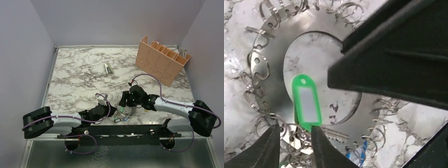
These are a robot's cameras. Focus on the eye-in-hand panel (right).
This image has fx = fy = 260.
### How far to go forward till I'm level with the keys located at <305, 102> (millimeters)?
52

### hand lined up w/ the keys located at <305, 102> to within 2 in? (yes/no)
Yes

